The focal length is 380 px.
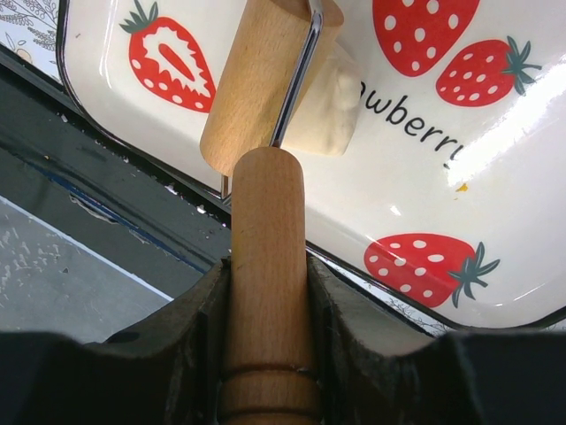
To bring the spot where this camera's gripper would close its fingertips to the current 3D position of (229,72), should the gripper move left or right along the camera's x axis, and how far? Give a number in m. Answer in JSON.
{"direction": "left", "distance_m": 0.019}

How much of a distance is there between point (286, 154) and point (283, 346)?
0.075 meters

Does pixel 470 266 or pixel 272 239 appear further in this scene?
pixel 470 266

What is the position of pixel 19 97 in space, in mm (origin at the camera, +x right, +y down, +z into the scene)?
(-183, -79, 259)

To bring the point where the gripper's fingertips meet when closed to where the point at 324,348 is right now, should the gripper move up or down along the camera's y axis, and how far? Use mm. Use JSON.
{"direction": "down", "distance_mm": 19}

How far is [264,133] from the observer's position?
183 mm

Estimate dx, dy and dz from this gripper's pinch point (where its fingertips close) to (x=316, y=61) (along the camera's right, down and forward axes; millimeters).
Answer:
(19, -83, 11)

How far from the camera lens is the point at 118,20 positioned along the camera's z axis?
20.8 cm

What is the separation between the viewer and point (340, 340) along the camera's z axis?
8.2 cm

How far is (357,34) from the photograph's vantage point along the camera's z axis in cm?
18.9

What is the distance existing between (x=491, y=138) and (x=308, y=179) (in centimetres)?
10.5

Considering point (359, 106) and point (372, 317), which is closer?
point (372, 317)

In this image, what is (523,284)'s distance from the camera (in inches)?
10.40

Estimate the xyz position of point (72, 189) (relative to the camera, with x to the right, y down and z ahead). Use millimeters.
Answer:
(-169, -19, 302)

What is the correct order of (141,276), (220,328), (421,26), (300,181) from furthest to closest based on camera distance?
(141,276), (421,26), (300,181), (220,328)

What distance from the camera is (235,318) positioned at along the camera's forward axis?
115 mm

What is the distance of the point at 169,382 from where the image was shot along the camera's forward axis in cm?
6.3

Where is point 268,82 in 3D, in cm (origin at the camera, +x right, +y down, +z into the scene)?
(-0.6, -5.6, 16.5)

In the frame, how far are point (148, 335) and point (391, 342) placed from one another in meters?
0.046

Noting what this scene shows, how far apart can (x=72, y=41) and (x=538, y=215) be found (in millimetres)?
292

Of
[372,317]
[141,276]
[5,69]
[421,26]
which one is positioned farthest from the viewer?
[141,276]

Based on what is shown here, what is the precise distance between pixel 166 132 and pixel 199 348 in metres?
0.190

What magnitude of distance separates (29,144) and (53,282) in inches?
6.98

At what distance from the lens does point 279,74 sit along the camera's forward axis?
0.532 feet

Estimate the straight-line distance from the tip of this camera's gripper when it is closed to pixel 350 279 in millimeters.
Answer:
162

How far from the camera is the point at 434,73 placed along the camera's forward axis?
0.633 ft

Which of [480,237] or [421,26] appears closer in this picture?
[421,26]
